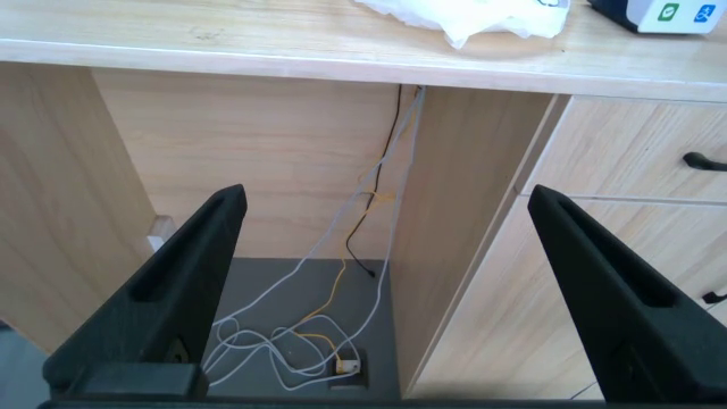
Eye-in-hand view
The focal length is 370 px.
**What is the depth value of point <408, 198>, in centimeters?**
From where the picture was taken, point <408, 198> is about 101.0 centimeters away.

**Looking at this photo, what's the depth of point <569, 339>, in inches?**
Measured from the camera, point <569, 339> is 28.7 inches away.

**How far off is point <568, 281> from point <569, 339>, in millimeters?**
Measured in 3D, the distance from point <569, 339> to point <568, 281> is 736 millimeters.

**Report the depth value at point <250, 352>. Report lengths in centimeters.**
The camera is separated from point <250, 352> by 112.2 centimeters.

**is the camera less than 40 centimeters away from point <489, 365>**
no

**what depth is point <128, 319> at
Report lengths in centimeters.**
In camera coordinates, point <128, 319> has a depth of 7.6 centimeters.

